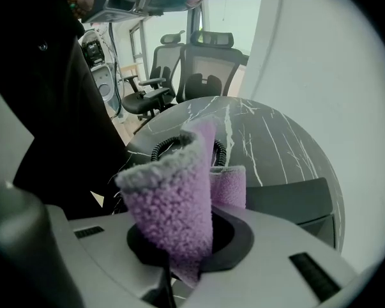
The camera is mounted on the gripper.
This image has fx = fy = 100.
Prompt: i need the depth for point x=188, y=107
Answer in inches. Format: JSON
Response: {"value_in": 11.9}

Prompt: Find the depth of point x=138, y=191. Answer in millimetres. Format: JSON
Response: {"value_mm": 49}

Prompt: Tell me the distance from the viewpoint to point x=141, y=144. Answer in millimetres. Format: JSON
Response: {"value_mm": 204}

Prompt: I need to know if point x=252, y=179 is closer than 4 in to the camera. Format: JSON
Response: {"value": false}

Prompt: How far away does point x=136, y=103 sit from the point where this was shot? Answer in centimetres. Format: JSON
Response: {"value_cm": 81.3}

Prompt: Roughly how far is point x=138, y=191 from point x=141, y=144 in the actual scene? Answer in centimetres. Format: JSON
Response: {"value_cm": 18.3}

